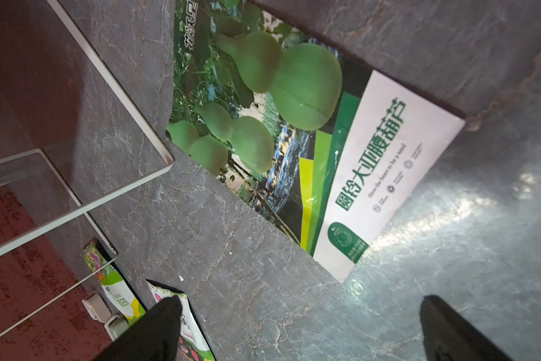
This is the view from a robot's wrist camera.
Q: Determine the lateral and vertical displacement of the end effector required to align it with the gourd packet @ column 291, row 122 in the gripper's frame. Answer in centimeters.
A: left: 0.4 and up: 4.2
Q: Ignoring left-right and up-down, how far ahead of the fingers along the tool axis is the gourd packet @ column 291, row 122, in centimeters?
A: 8.5
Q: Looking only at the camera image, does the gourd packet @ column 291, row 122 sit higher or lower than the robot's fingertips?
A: higher
